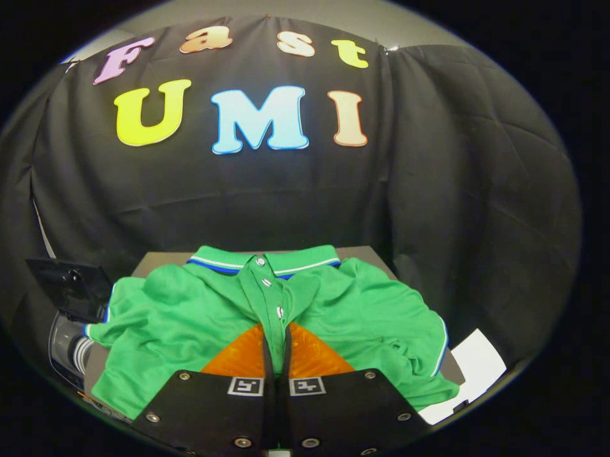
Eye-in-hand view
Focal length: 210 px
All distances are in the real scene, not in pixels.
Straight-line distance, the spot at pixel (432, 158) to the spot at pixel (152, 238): 125.9 centimetres.
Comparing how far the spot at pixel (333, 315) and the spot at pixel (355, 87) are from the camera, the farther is the spot at pixel (355, 87).
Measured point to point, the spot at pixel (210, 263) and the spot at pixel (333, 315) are 15.6 centimetres apart.
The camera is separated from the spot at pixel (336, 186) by 87.7 centimetres.
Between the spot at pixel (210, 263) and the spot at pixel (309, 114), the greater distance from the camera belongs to the spot at pixel (309, 114).
